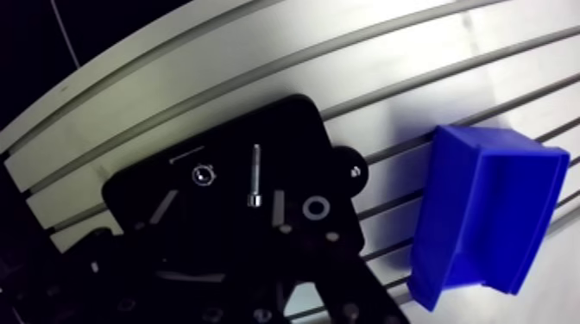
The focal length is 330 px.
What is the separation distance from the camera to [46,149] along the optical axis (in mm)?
261

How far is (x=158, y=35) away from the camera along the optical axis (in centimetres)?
22.8

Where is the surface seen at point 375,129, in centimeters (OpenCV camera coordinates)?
(7.2, -3.4, 26.1)

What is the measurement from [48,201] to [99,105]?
132mm

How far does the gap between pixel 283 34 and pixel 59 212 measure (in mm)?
283

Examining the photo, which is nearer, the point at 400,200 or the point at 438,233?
the point at 438,233

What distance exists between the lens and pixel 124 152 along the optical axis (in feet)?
0.871

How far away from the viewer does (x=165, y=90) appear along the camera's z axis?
0.803ft

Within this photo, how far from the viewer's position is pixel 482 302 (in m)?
0.338

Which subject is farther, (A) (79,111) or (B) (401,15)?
(A) (79,111)

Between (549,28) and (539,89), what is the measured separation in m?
0.063

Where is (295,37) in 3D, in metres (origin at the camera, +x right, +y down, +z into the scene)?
(0.007, -0.099, 0.232)

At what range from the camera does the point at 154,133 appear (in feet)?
0.851

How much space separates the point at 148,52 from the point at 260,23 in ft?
0.311

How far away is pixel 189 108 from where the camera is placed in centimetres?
25.8

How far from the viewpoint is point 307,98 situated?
24.2cm

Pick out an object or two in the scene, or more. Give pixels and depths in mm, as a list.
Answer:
- black tray (294, 129): 248 mm
- hex nut (201, 174): 261 mm
- slotted desk (388, 68): 241 mm
- blue bin (483, 215): 296 mm
- washer (316, 207): 277 mm
